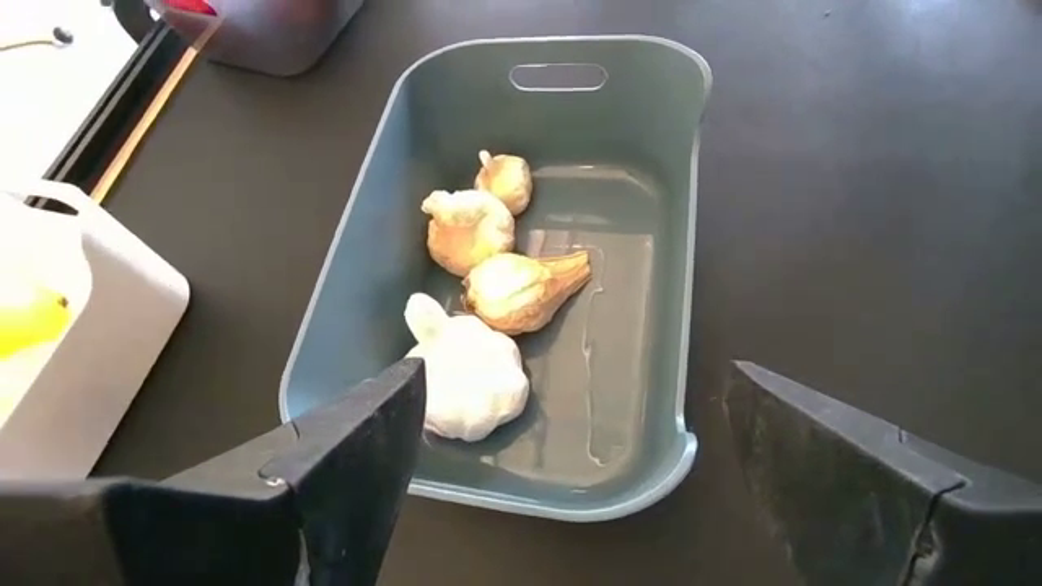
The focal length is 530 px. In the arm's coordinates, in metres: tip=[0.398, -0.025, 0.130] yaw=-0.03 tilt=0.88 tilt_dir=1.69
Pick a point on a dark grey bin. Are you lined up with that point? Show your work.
Dark grey bin: pixel (591, 456)
Going straight down, the gripper lands at: (605, 494)
Error right in the picture ≈ -0.005 m
Error up in the picture ≈ 0.017 m
Picture right, in the arm's axes = (cos(yaw), sin(yaw)) = (cos(-0.03), sin(-0.03)) = (1.000, -0.030)
Picture up, in the arm's axes = (-sin(yaw), cos(yaw)) = (0.030, 1.000)
Move = error right * picture right + error up * picture up = -0.005 * (1.000, -0.030) + 0.017 * (0.030, 1.000) = (-0.004, 0.017) m
Goal = tip + move = (0.398, -0.025) + (-0.004, 0.017) = (0.394, -0.008) m
Length of the move = sqrt((-0.004)^2 + 0.017^2) = 0.017 m
Lined up (within 0.02 m)? 0.017 < 0.02, so yes
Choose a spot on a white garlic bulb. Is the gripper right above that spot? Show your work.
White garlic bulb: pixel (505, 176)
Going straight down, the gripper lands at: (605, 494)
Error right in the picture ≈ -0.041 m
Error up in the picture ≈ 0.160 m
Picture right, in the arm's axes = (cos(yaw), sin(yaw)) = (cos(-0.03), sin(-0.03)) = (1.000, -0.030)
Picture up, in the arm's axes = (-sin(yaw), cos(yaw)) = (0.030, 1.000)
Move = error right * picture right + error up * picture up = -0.041 * (1.000, -0.030) + 0.160 * (0.030, 1.000) = (-0.036, 0.161) m
Goal = tip + move = (0.398, -0.025) + (-0.036, 0.161) = (0.362, 0.136) m
Length of the move = sqrt((-0.036)^2 + 0.161^2) = 0.165 m
Lined up (within 0.02 m)? 0.165 >= 0.02, so no
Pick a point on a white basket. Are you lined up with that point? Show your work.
White basket: pixel (124, 285)
Going straight down, the gripper lands at: (605, 494)
Error right in the picture ≈ -0.237 m
Error up in the picture ≈ 0.102 m
Picture right, in the arm's axes = (cos(yaw), sin(yaw)) = (cos(-0.03), sin(-0.03)) = (1.000, -0.030)
Picture up, in the arm's axes = (-sin(yaw), cos(yaw)) = (0.030, 1.000)
Move = error right * picture right + error up * picture up = -0.237 * (1.000, -0.030) + 0.102 * (0.030, 1.000) = (-0.234, 0.109) m
Goal = tip + move = (0.398, -0.025) + (-0.234, 0.109) = (0.164, 0.084) m
Length of the move = sqrt((-0.234)^2 + 0.109^2) = 0.258 m
Lined up (within 0.02 m)? 0.258 >= 0.02, so no
